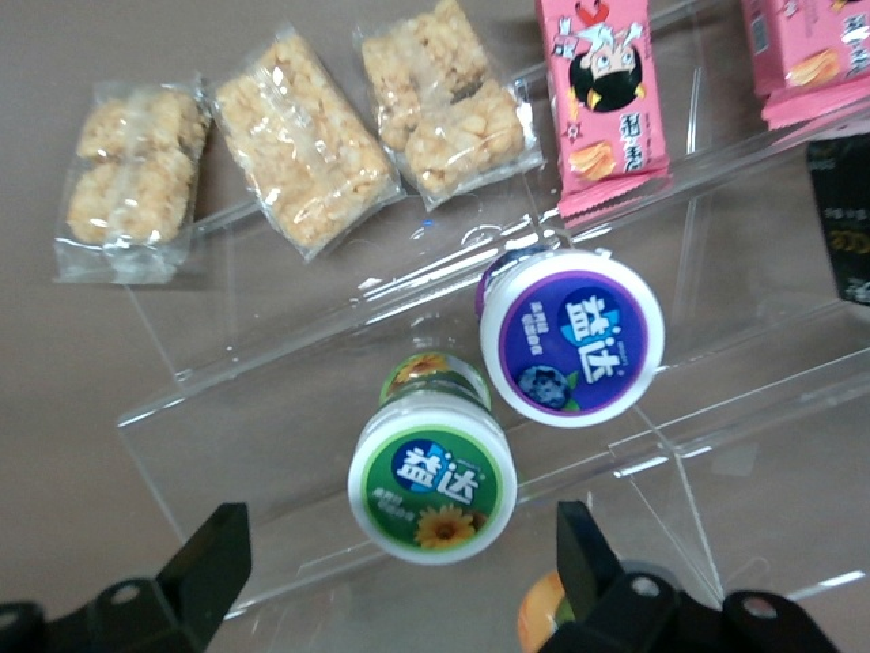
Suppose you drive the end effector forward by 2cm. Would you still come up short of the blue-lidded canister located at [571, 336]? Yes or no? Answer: No.
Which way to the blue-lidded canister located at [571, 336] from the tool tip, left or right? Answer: right
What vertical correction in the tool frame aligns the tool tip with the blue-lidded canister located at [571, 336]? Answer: Up 5.0cm.
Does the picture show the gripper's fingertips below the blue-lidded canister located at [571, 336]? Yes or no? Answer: Yes.
